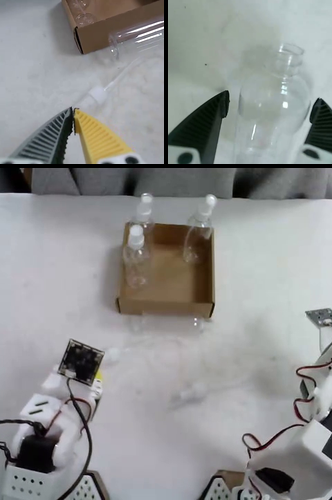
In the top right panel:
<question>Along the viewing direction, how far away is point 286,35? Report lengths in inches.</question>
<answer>Approximately 4.6in</answer>
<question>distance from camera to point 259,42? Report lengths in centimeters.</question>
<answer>Approximately 12.0cm</answer>
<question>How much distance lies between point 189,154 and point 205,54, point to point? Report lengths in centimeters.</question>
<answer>Approximately 7.3cm</answer>
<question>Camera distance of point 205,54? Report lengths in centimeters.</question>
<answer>Approximately 12.4cm</answer>
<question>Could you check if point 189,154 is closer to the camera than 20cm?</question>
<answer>Yes</answer>
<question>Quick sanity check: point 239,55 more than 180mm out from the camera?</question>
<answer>No</answer>
